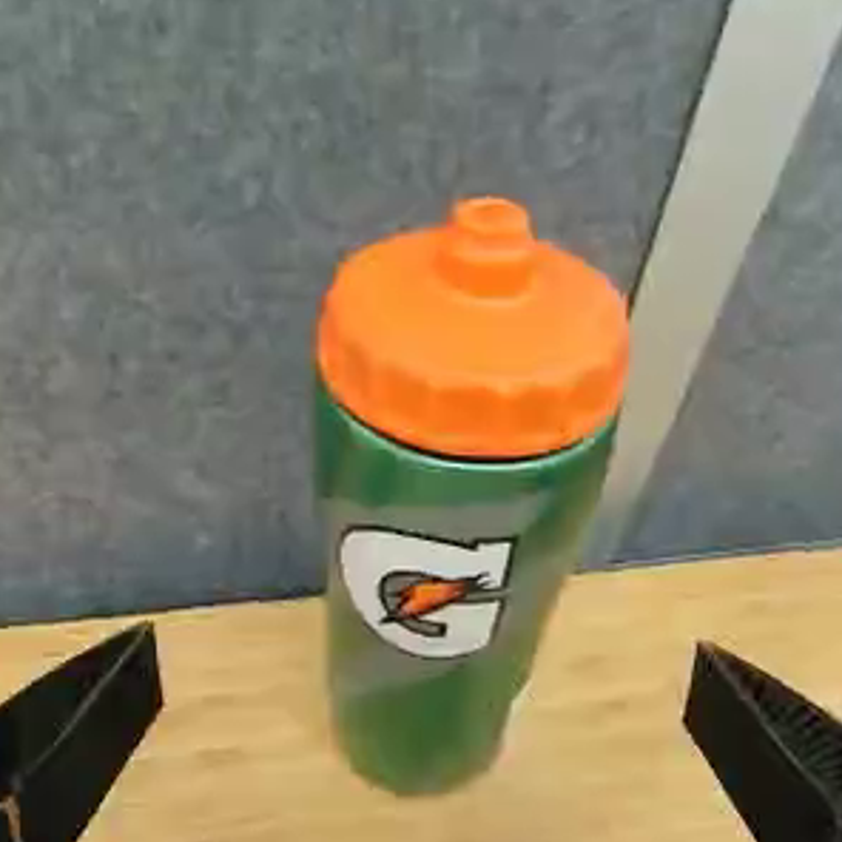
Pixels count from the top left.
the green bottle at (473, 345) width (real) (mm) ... 66
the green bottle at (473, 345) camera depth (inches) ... 5.2
